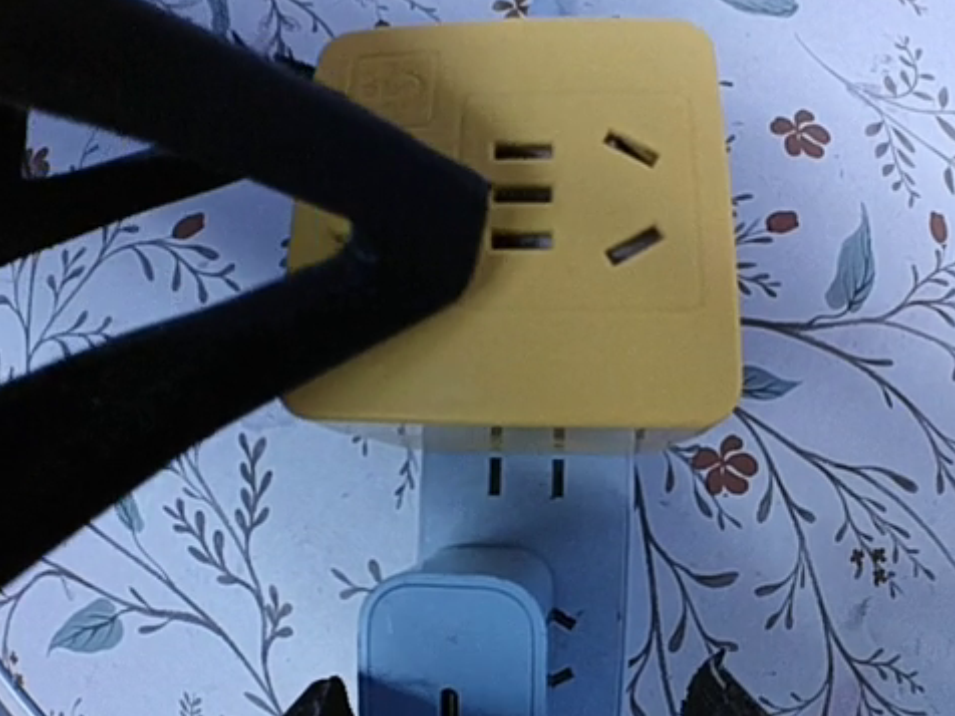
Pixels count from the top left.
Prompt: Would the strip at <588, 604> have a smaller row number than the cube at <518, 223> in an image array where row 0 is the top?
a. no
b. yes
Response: a

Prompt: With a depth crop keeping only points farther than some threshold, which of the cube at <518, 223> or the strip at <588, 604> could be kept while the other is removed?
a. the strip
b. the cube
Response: a

